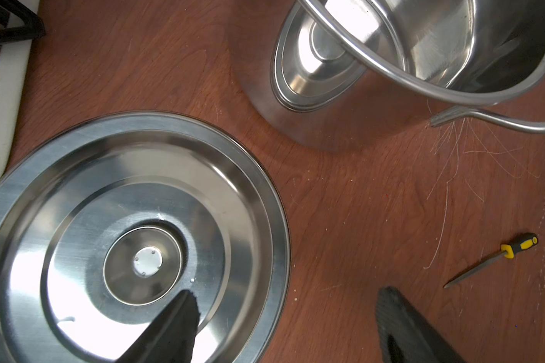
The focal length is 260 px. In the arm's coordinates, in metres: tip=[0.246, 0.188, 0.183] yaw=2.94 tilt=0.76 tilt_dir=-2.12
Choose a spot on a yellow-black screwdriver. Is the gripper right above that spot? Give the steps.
Yellow-black screwdriver: at (526, 240)
Spot straight below the gripper: (239, 257)
Gap right in the image ≈ 0.396 m
Gap up in the image ≈ 0.013 m
Image right, in the arm's axes = (cos(yaw), sin(yaw)) = (cos(2.94), sin(2.94)) = (-0.980, 0.200)
Image up, in the arm's axes = (-sin(yaw), cos(yaw)) = (-0.200, -0.980)
Move = gap right · image right + gap up · image up = 0.396 · (-0.980, 0.200) + 0.013 · (-0.200, -0.980) = (-0.391, 0.066) m
New position = tip + move = (0.246, 0.188) + (-0.391, 0.066) = (-0.145, 0.254) m
Length of the move = √((-0.391)² + 0.066²) = 0.397 m
Lined up (within 0.02 m)? 0.397 ≥ 0.02, so no
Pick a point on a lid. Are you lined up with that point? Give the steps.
Lid: at (139, 211)
Spot straight below the gripper: (239, 257)
Gap right in the image ≈ -0.088 m
Gap up in the image ≈ 0.037 m
Image right, in the arm's axes = (cos(yaw), sin(yaw)) = (cos(2.94), sin(2.94)) = (-0.980, 0.200)
Image up, in the arm's axes = (-sin(yaw), cos(yaw)) = (-0.200, -0.980)
Move = gap right · image right + gap up · image up = -0.088 · (-0.980, 0.200) + 0.037 · (-0.200, -0.980) = (0.079, -0.054) m
New position = tip + move = (0.246, 0.188) + (0.079, -0.054) = (0.325, 0.134) m
Length of the move = √(0.079² + (-0.054)²) = 0.096 m
Lined up (within 0.02 m)? 0.096 ≥ 0.02, so no
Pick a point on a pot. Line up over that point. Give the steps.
Pot: at (375, 22)
Spot straight below the gripper: (239, 257)
Gap right in the image ≈ 0.167 m
Gap up in the image ≈ 0.282 m
Image right, in the arm's axes = (cos(yaw), sin(yaw)) = (cos(2.94), sin(2.94)) = (-0.980, 0.200)
Image up, in the arm's axes = (-sin(yaw), cos(yaw)) = (-0.200, -0.980)
Move = gap right · image right + gap up · image up = 0.167 · (-0.980, 0.200) + 0.282 · (-0.200, -0.980) = (-0.220, -0.243) m
New position = tip + move = (0.246, 0.188) + (-0.220, -0.243) = (0.026, -0.055) m
Length of the move = √((-0.220)² + (-0.243)²) = 0.328 m
Lined up before moving (within 0.02 m)? 0.328 ≥ 0.02, so no
